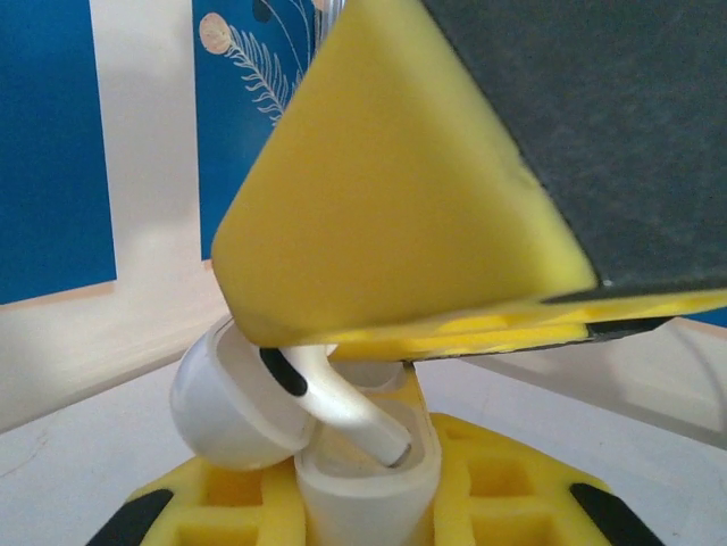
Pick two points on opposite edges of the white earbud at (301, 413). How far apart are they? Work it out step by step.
Actual size ≈ 3.3 cm
Edges: (175, 378), (410, 444)
Size in the image = √((410 - 175)² + (444 - 378)²) = 244 px
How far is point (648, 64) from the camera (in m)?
0.04
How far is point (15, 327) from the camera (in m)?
0.48
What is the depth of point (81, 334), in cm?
53.6
